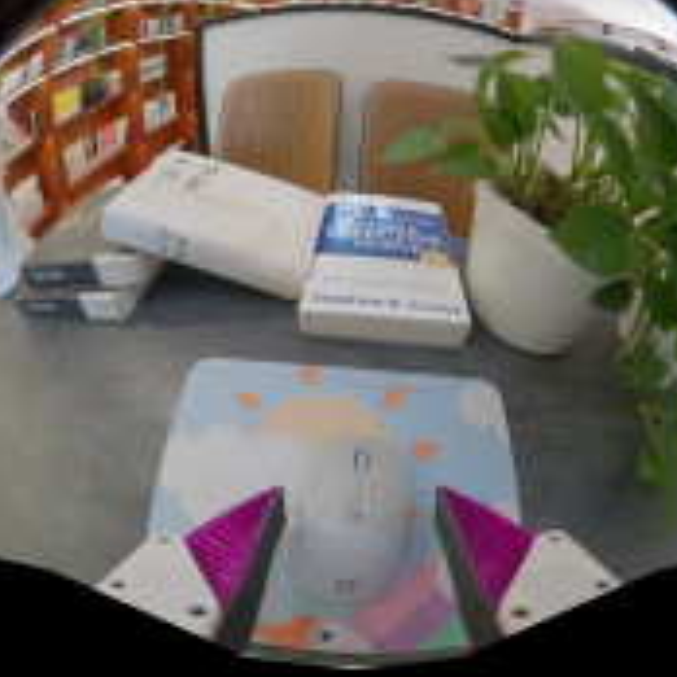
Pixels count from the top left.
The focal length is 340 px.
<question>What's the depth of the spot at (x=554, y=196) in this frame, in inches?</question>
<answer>8.6 inches.</answer>
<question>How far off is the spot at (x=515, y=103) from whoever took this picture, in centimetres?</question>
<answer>15.2 centimetres.</answer>
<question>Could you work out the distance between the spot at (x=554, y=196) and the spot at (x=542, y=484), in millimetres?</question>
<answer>228 millimetres.</answer>
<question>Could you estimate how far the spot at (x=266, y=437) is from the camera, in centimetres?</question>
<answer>22.7 centimetres.</answer>
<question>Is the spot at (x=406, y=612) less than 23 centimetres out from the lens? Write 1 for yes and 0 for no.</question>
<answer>1</answer>
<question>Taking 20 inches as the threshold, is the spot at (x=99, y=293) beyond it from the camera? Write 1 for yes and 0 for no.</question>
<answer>0</answer>
